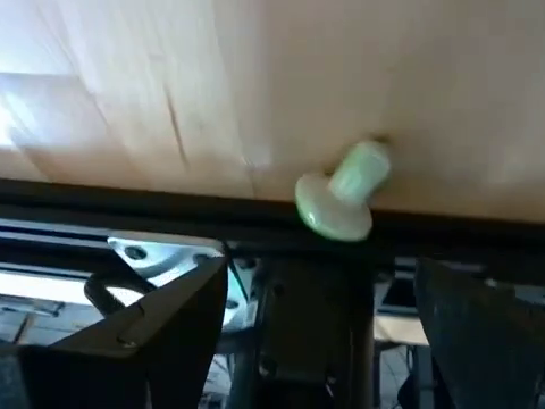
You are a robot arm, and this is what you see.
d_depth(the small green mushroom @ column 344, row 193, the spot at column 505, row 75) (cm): 2.7
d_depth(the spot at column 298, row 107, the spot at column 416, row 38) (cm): 2.5
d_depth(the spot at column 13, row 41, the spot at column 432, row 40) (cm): 2.2
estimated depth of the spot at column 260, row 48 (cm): 10.3
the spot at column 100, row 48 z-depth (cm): 11.1
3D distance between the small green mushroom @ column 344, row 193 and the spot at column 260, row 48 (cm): 5.3
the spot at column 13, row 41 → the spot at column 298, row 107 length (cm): 8.8
